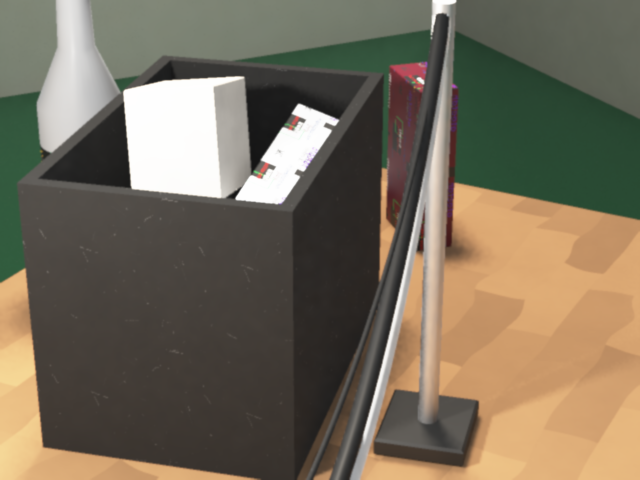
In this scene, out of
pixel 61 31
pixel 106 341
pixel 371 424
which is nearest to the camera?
pixel 371 424

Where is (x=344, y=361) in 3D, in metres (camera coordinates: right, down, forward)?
(0.020, 0.101, 1.179)

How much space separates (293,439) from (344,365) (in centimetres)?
16.3

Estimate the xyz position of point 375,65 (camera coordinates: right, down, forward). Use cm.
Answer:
(18.8, -59.2, 481.7)

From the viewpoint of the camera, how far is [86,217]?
3.257ft

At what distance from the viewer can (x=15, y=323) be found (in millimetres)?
1268

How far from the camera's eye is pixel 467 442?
107.6 centimetres

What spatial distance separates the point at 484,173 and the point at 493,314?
106.16 inches

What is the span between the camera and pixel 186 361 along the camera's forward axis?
1.02 metres

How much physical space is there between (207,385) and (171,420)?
0.04 meters

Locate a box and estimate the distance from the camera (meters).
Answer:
(189,136), 1.052 meters

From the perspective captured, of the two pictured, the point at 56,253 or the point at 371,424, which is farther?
the point at 56,253

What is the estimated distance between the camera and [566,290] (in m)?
1.33

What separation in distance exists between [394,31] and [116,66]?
1062mm

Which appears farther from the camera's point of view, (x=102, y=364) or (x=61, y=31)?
(x=61, y=31)

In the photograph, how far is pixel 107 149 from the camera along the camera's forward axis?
1124 mm

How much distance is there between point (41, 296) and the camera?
1030 millimetres

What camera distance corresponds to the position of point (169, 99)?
1049mm
